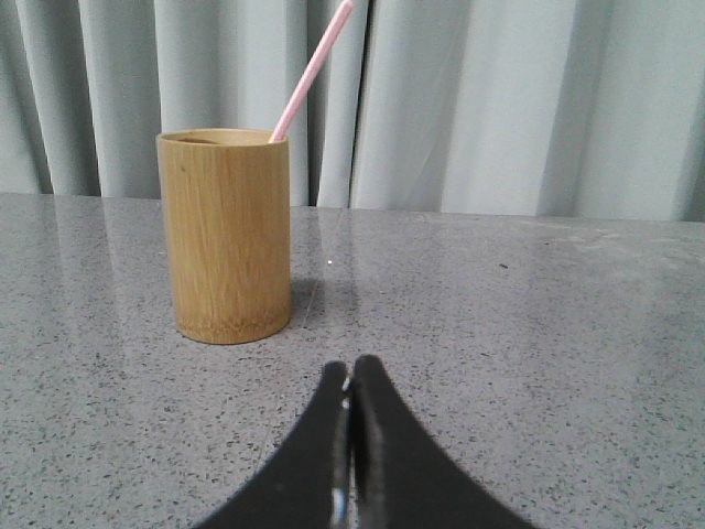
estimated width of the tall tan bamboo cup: 7.6cm
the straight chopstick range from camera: 35.0cm
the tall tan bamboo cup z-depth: 32.4cm
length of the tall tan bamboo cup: 14.8cm
